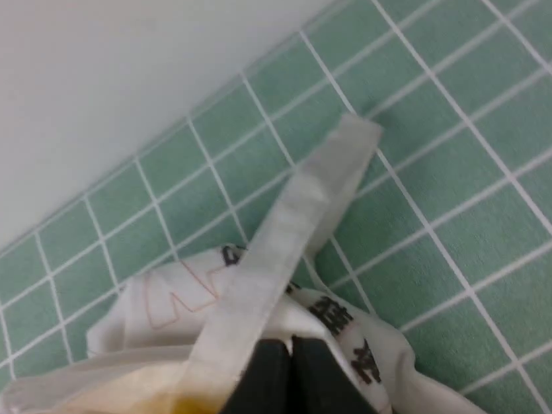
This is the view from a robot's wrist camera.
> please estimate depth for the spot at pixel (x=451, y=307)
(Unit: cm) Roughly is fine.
around 30 cm
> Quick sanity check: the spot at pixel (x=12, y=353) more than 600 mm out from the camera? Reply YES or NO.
NO
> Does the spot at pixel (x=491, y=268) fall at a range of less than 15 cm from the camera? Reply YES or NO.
NO
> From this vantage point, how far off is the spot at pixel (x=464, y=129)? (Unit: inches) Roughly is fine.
around 13 in
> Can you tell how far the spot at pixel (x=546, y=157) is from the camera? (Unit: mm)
around 310 mm
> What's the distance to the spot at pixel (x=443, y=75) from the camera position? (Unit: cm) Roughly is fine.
around 35 cm
